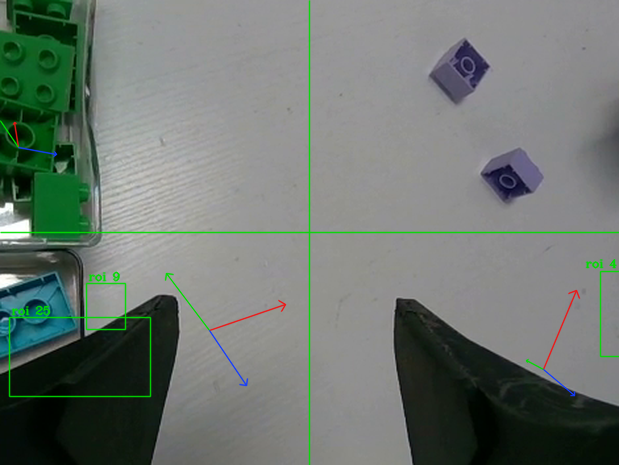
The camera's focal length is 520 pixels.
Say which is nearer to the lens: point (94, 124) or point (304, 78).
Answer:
point (94, 124)
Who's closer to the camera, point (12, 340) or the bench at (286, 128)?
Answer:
point (12, 340)
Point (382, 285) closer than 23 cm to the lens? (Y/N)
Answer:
N
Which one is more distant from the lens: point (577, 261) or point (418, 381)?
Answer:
point (577, 261)
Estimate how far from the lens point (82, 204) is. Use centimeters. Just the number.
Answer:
24.3
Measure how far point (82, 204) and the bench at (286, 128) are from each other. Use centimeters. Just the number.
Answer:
15.5
